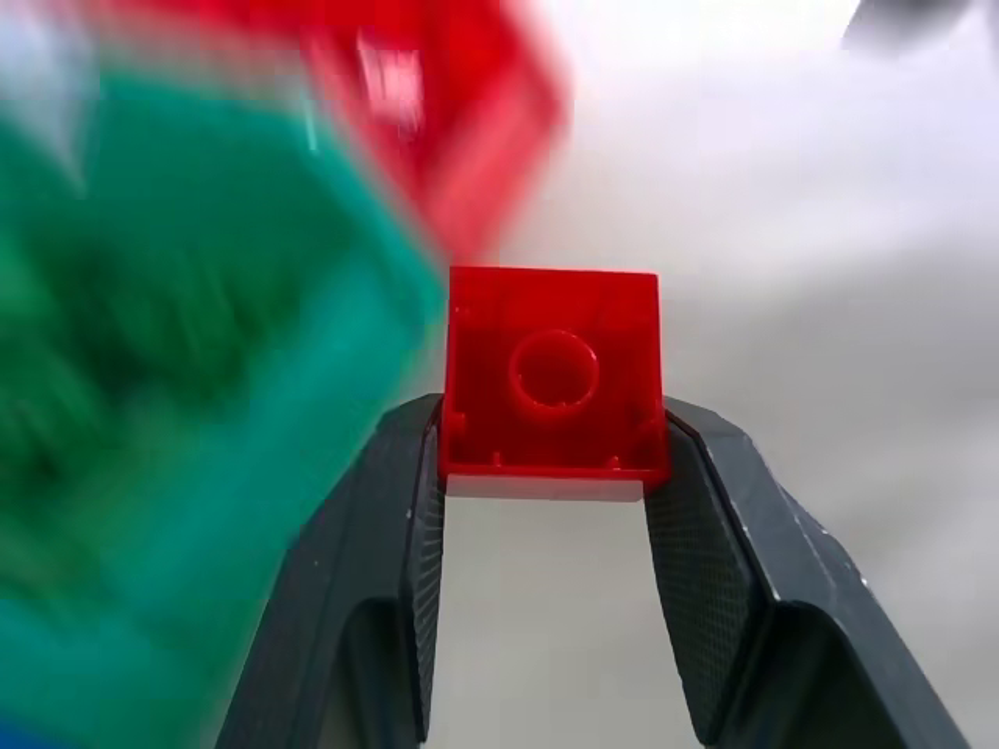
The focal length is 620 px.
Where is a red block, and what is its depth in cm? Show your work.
Location: (553, 386)
Endpoints: (447, 376), (661, 381)
Size in the image = √((661 − 447)² + (381 − 376)²) = 214 px
True size ≈ 3.2 cm
Depth = focal length × true size / size in the image = 620 × 3.2 / 214 = 9.3 cm
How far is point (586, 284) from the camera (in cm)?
9.6
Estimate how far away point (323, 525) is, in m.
0.066
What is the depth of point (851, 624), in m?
0.057
